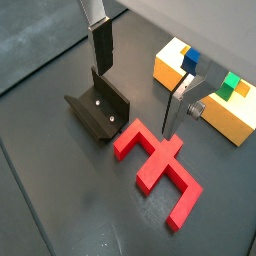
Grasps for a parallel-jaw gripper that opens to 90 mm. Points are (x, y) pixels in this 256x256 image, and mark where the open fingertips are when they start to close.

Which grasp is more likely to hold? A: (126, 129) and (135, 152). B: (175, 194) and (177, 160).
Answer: A

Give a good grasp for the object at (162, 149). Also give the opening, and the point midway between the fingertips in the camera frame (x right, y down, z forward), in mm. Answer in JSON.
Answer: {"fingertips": [[144, 158], [163, 187]], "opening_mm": 55, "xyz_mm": [54, 64, 298]}

